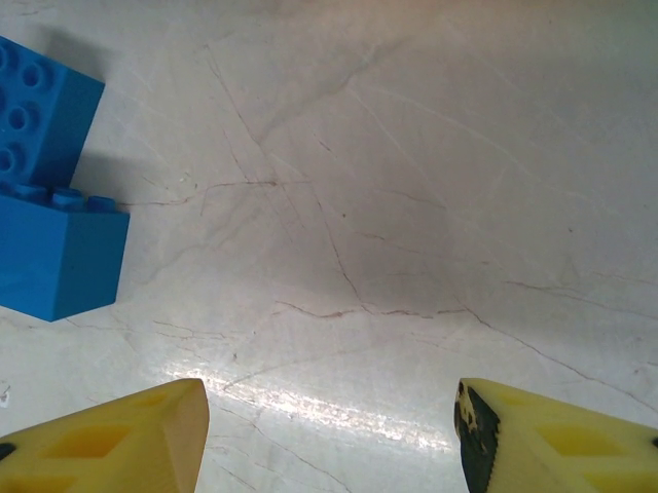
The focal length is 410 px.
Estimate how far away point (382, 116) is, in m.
0.141
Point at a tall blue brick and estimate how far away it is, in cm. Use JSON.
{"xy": [48, 102], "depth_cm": 14.4}
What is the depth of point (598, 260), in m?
0.130
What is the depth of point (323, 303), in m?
0.150
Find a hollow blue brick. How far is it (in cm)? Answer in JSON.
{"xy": [63, 240], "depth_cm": 13.3}
